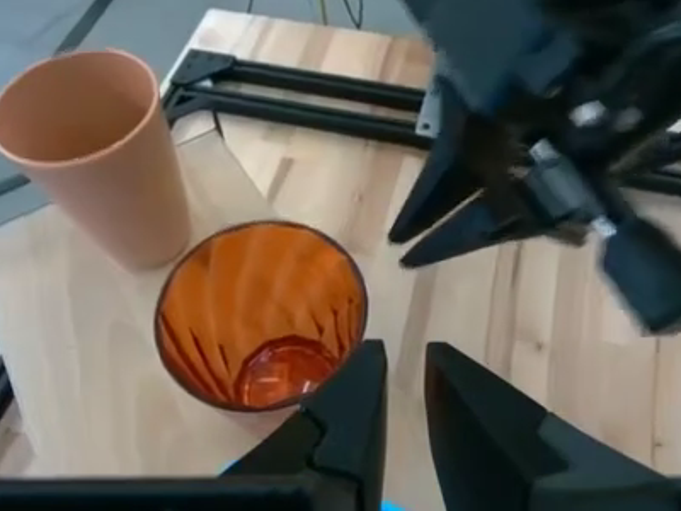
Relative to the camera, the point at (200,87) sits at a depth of 26 in.
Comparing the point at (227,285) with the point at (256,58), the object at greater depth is the point at (256,58).
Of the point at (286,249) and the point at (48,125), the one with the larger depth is the point at (48,125).
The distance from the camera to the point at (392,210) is 23 in.
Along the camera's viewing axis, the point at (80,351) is 14 in out.
